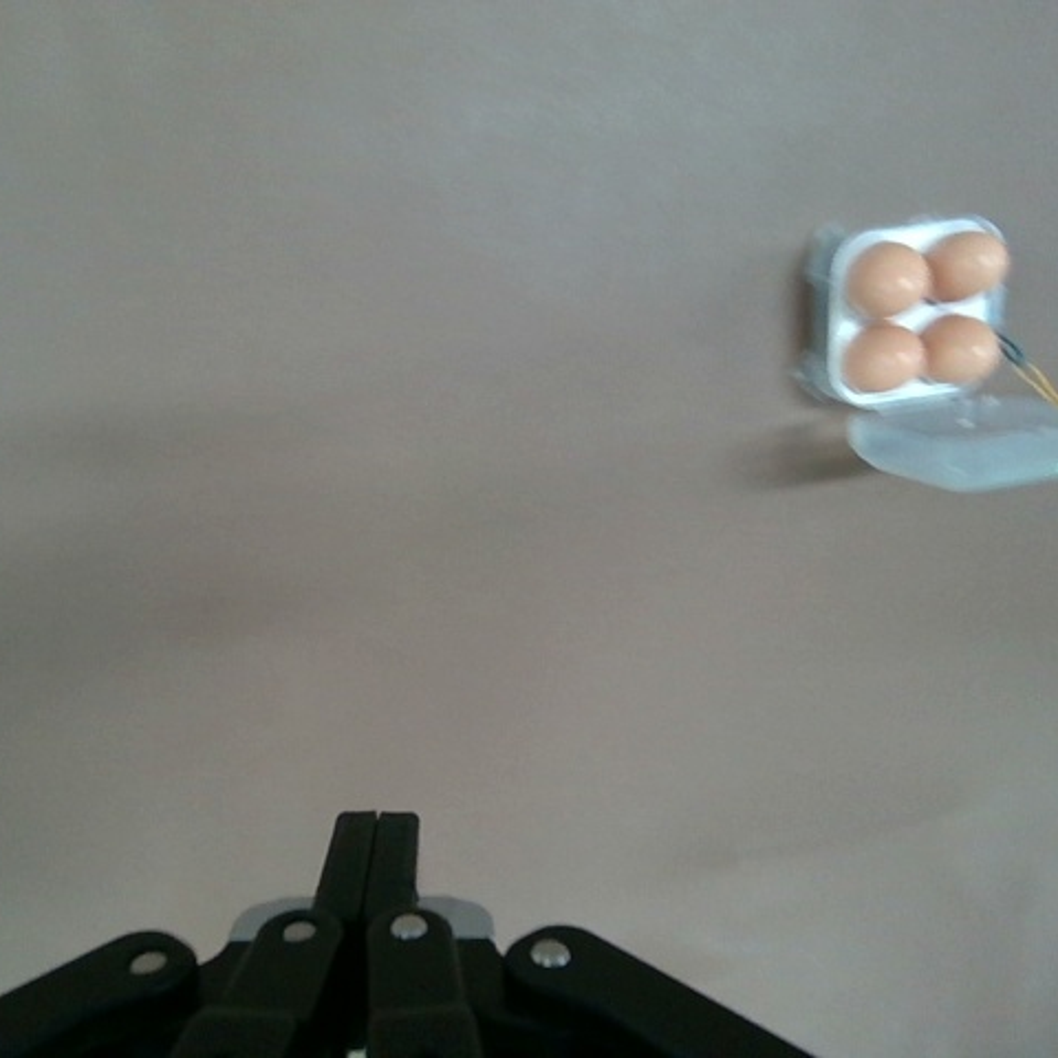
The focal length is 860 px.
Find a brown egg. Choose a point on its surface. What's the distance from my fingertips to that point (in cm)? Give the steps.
Where the fingertips would meet: pixel (378, 861), depth ≈ 16.4 cm
Brown egg: pixel (882, 358), depth ≈ 47.8 cm
Ahead = object depth − fingertip depth = 47.8 − 16.4 = 31.4 cm
Right of the fingertips ≈ 26.4 cm
Down from the fingertips ≈ -16.4 cm
Total distance = √(ahead² + right² + down²) = √(31.4² + 26.4² + (-16.4)²) = 44.2 cm
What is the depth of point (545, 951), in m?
0.108
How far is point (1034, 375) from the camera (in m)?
0.550
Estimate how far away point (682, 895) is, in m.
0.648
